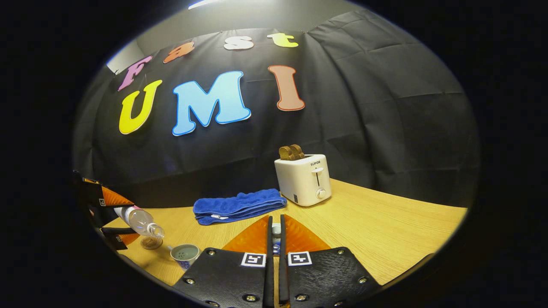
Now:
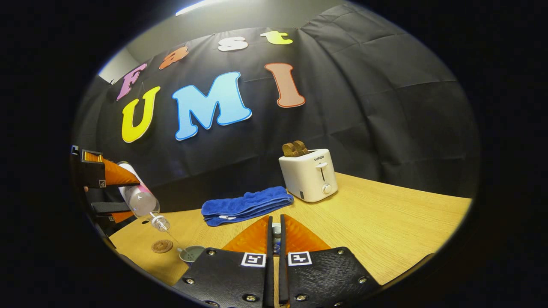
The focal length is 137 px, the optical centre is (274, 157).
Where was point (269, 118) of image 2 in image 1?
[268, 120]
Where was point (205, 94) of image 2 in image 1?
[206, 91]
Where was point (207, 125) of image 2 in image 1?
[205, 123]
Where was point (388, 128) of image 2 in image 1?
[385, 137]
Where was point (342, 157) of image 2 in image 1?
[337, 164]
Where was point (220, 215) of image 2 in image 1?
[212, 214]
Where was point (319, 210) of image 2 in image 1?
[312, 214]
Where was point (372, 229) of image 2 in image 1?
[365, 235]
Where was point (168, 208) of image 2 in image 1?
[159, 203]
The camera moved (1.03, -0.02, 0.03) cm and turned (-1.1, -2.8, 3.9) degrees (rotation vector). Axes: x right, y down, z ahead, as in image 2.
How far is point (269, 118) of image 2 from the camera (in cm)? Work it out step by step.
Same point in image 1: (268, 120)
Lens distortion: too large to triangulate
Depth ≈ 61.5 cm
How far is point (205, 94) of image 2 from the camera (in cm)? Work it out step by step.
Same point in image 1: (206, 91)
Lens distortion: too large to triangulate
Depth ≈ 54.6 cm
